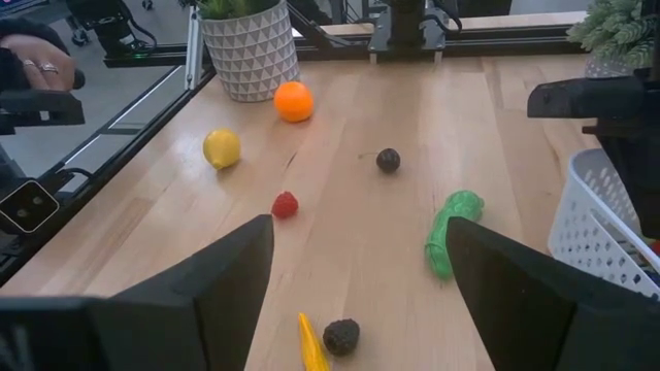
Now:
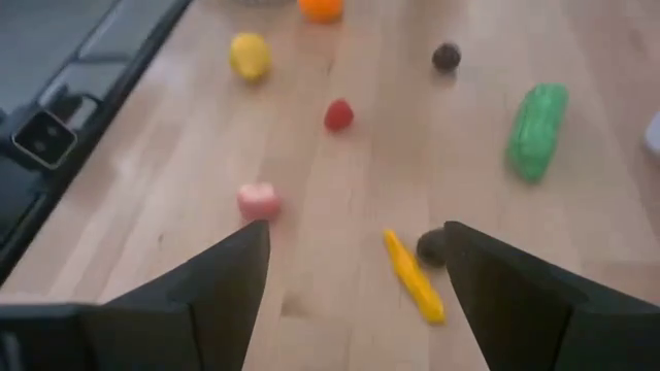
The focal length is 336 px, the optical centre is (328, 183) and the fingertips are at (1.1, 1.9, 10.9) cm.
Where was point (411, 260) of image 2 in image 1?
[316, 346]
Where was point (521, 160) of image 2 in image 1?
[432, 258]
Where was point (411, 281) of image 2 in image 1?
[311, 368]
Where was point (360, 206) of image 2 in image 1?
[285, 290]
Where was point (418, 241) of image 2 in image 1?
[325, 329]
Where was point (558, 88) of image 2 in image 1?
[472, 196]
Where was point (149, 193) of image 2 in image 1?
[108, 259]
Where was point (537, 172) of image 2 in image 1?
[445, 270]
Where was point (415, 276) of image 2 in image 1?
[316, 363]
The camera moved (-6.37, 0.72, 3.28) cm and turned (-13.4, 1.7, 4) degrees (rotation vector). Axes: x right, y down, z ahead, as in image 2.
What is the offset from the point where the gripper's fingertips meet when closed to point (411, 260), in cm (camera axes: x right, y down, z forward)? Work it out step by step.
Match in image 1: (316, 346)
Lens distortion: small
Without the rotation = (316, 346) rotated by (13.4, -1.7, -4) degrees = (315, 258)
Disparity in x = 315 - 411 = -96 px
Pixels from centre = 315 - 328 = -13 px
Depth = (focal length · move right - pixels from centre · move ahead) / disparity = (336 · (-6.37) - (-13) · 3.28) / (-96) = (-2140.32 - (-42.64)) / (-96) = -2097.68 / (-96) = 21.9 cm
Right of the camera = (x - centre x) · depth / focal length = (411 - 328) · 21.9 / 336 = 5.4 cm
Down from the camera = (y - centre y) · depth / focal length = (260 - 183) · 21.9 / 336 = 5.0 cm
Offset = (right, down, depth) - fingertips = (5.4, 5.0, 21.9) - (1.1, 1.9, 10.9) = (4.3, 3.1, 11.0) cm
Between the fingers? no
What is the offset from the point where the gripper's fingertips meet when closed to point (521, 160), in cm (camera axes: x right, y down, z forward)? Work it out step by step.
Match in image 1: (432, 258)
Lens distortion: small
Without the rotation = (432, 258) rotated by (13.4, -1.7, -4) degrees = (421, 171)
Disparity in x = 421 - 521 = -100 px
Pixels from centre = 421 - 328 = 93 px
Depth = (focal length · move right - pixels from centre · move ahead) / disparity = (336 · (-6.37) - 93 · 3.28) / (-100) = (-2140.32 - 305.04) / (-100) = -2445.36 / (-100) = 24.5 cm
Right of the camera = (x - centre x) · depth / focal length = (521 - 328) · 24.5 / 336 = 14.1 cm
Down from the camera = (y - centre y) · depth / focal length = (160 - 183) · 24.5 / 336 = -1.7 cm
Offset = (right, down, depth) - fingertips = (14.1, -1.7, 24.5) - (1.1, 1.9, 10.9) = (13.0, -3.6, 13.6) cm
Between the fingers? no
